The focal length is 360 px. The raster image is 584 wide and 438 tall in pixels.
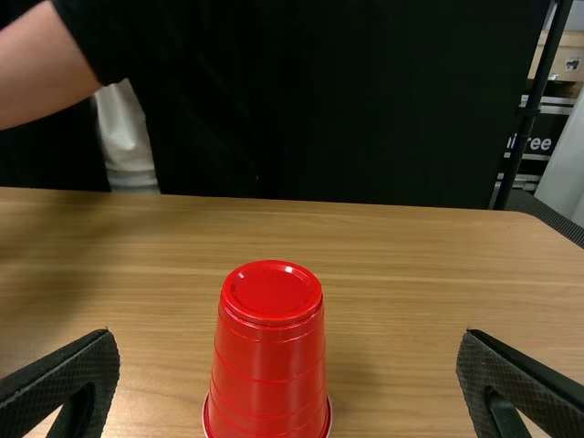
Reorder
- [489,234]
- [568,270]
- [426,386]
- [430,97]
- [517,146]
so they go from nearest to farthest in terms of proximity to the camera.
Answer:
[426,386] < [568,270] < [489,234] < [430,97] < [517,146]

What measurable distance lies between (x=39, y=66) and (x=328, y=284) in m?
0.397

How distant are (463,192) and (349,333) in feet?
2.846

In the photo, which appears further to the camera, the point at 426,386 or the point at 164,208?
the point at 164,208

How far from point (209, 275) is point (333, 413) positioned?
21.6cm

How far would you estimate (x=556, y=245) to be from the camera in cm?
53.5

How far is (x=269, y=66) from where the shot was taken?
2.113 feet

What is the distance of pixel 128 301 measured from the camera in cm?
37.2

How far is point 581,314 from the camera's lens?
39.0 centimetres

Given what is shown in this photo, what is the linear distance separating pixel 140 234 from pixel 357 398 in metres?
0.362

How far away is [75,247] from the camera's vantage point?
459mm

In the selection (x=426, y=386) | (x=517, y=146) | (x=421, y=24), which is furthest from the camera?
(x=517, y=146)

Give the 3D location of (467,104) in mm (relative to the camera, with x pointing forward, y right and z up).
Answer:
(922, 476, 305)

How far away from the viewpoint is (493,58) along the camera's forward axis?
0.905m

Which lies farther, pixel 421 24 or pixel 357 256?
pixel 421 24

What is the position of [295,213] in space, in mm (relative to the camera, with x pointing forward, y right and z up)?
(589, 15, 11)

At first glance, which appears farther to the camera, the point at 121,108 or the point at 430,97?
the point at 430,97

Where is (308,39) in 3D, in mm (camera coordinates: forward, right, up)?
(669, 43, 344)

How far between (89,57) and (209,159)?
0.818 feet

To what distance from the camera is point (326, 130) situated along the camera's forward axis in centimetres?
75.1

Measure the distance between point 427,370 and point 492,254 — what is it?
0.270m

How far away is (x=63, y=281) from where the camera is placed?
1.295 ft

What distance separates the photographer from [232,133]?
612 millimetres
